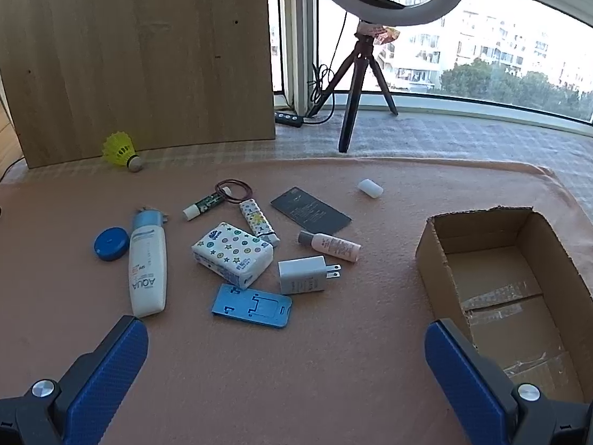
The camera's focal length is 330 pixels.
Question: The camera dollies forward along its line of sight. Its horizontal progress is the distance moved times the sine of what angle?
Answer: About 44 degrees

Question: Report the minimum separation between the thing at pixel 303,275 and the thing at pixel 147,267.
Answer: About 122mm

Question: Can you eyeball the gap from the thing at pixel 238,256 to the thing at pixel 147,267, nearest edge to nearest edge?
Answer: About 35mm

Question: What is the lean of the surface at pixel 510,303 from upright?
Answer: About 84 degrees

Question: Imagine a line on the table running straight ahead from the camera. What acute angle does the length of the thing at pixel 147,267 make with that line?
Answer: About 13 degrees

